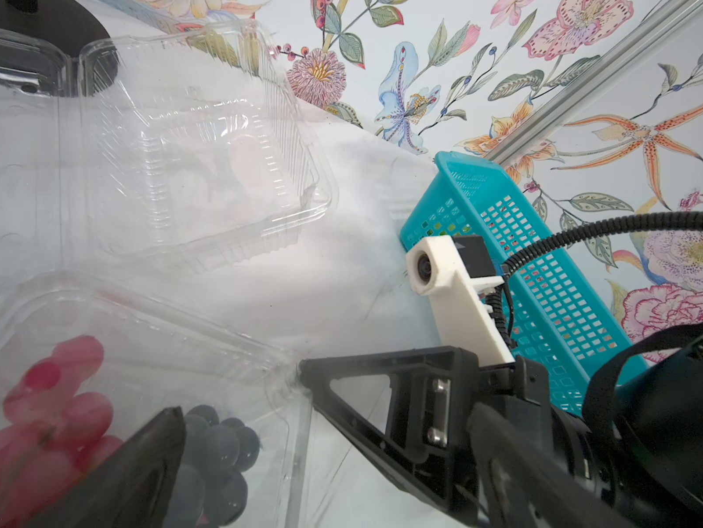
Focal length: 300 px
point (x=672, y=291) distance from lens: 0.51 meters
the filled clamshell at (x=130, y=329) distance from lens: 0.16 meters
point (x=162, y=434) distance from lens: 0.08 meters
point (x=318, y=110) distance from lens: 0.43 meters
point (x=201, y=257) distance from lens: 0.21 meters
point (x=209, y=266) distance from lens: 0.21 meters
